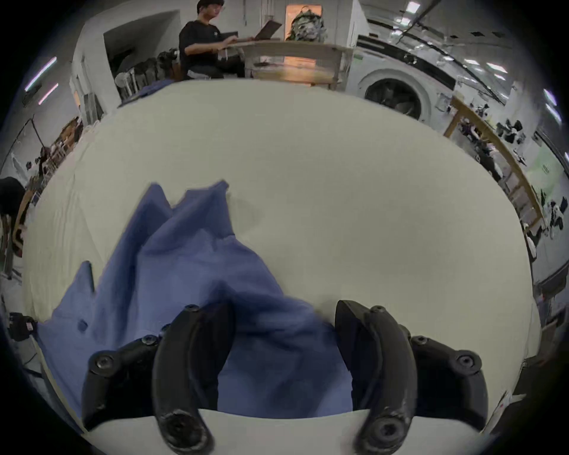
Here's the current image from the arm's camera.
The distance from the camera to the point at x=421, y=152 is 24 cm.
As for the point at x=369, y=137 and the point at x=399, y=190, the farther away is the point at x=369, y=137.
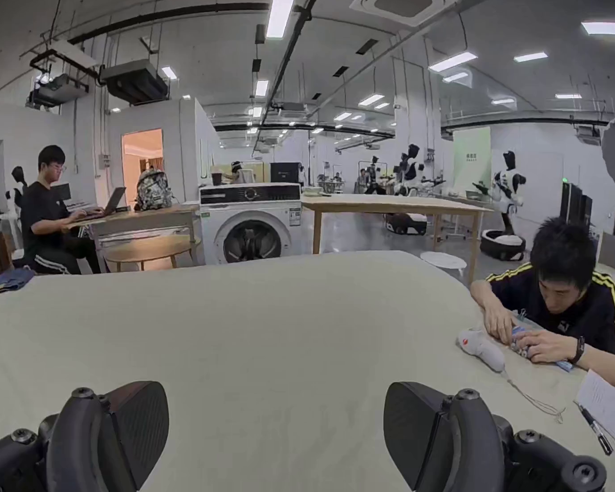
The distance from the camera to the point at x=401, y=242 is 404 cm.
As for the point at x=398, y=316 and the point at x=334, y=431, the farther away is the point at x=398, y=316.
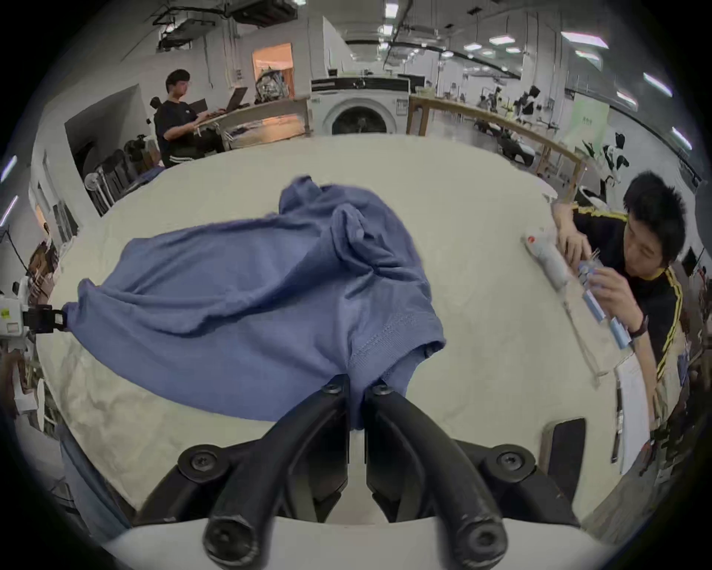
The distance from the camera to the point at x=214, y=241 is 31 cm.
As for the point at x=502, y=276 and the point at x=525, y=362, the farther away is the point at x=502, y=276.
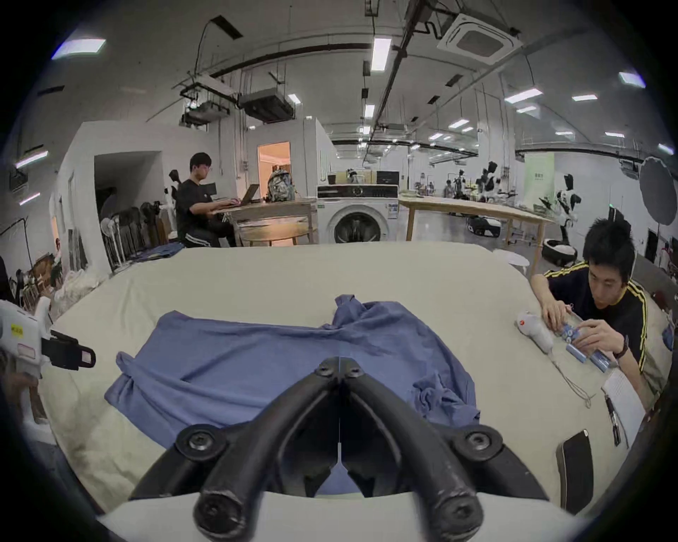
The distance from the camera to the point at x=504, y=277 is 58 cm.
As for the point at x=280, y=355 and the point at x=260, y=320, the farther away is the point at x=260, y=320.
